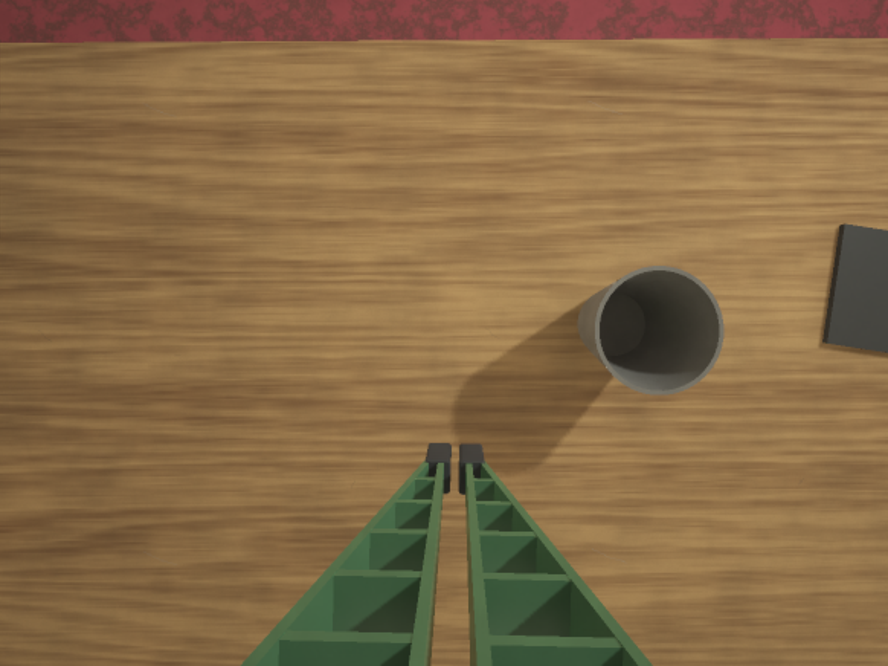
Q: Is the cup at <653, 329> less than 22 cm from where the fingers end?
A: No
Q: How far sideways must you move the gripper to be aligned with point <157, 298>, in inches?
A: 10.2 left
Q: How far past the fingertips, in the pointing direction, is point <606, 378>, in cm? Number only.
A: 26.1
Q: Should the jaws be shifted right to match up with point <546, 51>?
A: Yes
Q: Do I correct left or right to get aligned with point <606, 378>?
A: right
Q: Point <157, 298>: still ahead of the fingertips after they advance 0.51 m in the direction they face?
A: No
